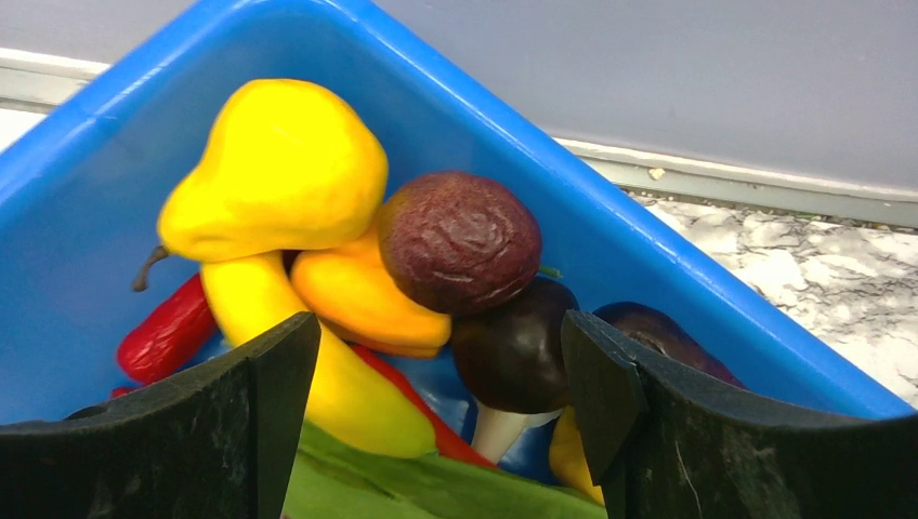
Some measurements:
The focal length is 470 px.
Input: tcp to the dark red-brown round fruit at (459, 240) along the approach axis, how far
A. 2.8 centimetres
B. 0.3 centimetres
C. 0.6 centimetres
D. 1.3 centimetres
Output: A
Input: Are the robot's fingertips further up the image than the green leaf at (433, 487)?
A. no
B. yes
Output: B
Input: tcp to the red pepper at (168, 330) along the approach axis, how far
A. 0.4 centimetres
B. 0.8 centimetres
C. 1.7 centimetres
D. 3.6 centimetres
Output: D
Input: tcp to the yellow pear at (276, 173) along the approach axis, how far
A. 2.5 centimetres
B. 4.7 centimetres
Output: B
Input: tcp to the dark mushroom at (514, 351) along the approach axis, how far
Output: 1.4 centimetres
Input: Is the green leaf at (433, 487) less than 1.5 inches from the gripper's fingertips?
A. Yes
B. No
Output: B
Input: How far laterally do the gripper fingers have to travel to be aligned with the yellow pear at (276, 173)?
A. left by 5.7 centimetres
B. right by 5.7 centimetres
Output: A
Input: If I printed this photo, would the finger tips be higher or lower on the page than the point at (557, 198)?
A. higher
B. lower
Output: B
